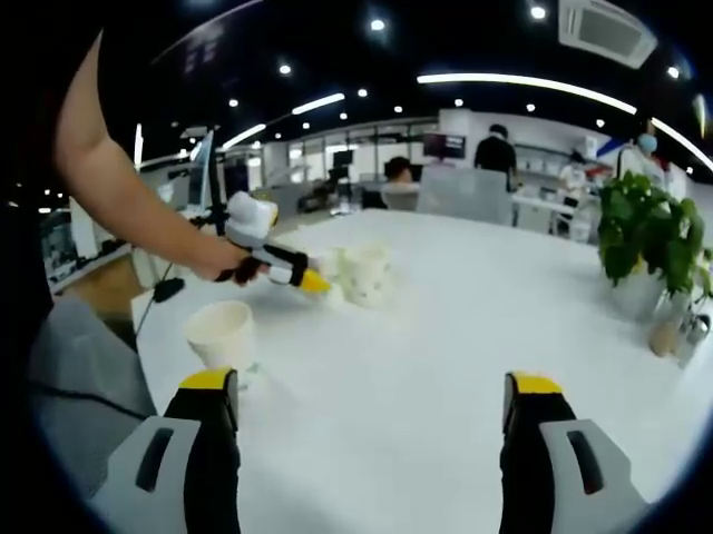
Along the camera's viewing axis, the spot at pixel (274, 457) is 14.8 cm out.
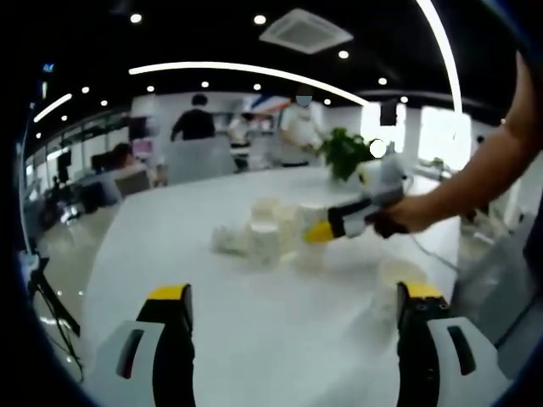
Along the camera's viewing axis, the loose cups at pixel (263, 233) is 30.8 cm out.
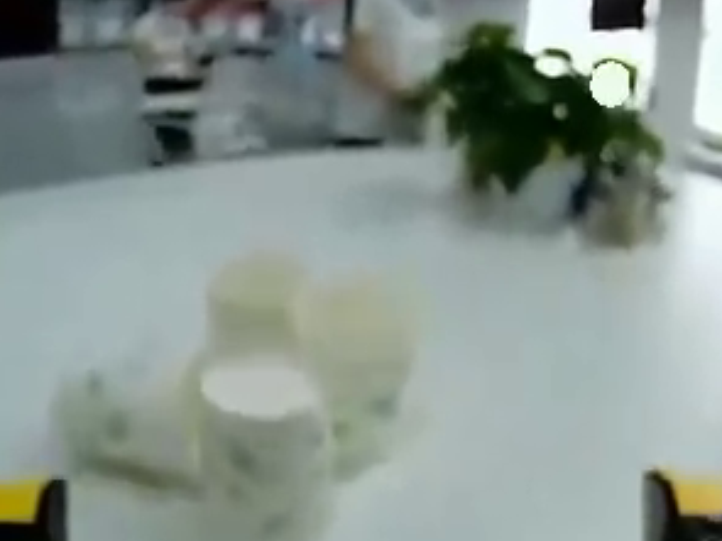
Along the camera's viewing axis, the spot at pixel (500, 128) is 70.5 cm out.
